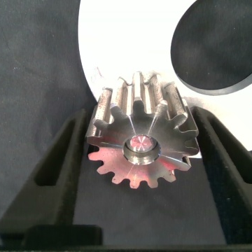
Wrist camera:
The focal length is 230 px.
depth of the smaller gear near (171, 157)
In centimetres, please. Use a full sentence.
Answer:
The depth of the smaller gear near (171, 157) is 10.3 cm.
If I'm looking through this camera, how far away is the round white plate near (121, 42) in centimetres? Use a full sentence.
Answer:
In this image, the depth of the round white plate near (121, 42) is roughly 10.9 cm.
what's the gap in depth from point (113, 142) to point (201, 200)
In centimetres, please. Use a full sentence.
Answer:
Behind point (113, 142), at a greater camera distance, sits point (201, 200), by 7.9 cm.
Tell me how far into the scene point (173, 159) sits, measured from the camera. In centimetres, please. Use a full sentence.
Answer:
From the lens, point (173, 159) is about 10.4 cm away.
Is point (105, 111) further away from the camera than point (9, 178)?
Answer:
no
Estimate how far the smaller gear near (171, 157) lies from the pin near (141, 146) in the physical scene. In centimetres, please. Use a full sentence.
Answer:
The direct distance between the pin near (141, 146) and the smaller gear near (171, 157) works out to 1.4 cm.
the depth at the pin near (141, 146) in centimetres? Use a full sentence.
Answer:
The distance from the camera to the pin near (141, 146) is 10.5 cm.
